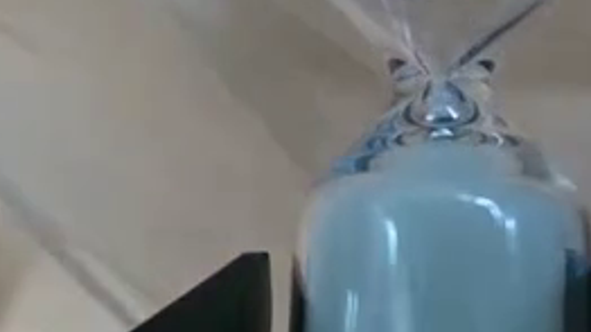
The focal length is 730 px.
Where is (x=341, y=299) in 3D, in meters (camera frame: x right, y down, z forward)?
(0.006, 0.015, 0.086)

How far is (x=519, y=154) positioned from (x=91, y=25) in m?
0.132

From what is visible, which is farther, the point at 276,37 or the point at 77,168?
the point at 77,168

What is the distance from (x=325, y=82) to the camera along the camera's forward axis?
0.186 meters

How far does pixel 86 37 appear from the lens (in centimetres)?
19.2

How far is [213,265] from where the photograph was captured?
0.688 feet

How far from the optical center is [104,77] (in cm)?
19.5

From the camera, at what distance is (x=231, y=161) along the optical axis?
0.649 ft

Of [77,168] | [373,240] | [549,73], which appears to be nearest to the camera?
[373,240]

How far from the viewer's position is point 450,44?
0.095 m

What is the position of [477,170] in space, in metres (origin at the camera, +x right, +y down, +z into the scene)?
(0.022, 0.000, 0.086)

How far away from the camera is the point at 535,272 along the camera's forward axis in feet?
0.273

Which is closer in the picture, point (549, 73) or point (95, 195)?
point (549, 73)

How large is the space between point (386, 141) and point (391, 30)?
0.016m

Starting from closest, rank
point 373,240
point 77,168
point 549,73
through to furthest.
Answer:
point 373,240 → point 549,73 → point 77,168

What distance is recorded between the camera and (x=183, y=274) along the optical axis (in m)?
0.212

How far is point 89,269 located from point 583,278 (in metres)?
0.159

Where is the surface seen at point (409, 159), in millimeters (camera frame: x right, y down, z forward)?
(14, -1, 88)

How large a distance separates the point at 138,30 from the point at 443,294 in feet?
0.428

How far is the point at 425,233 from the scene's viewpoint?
0.272 feet

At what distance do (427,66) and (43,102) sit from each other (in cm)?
13.3

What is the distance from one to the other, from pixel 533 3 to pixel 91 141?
136mm

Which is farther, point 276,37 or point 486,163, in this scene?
point 276,37
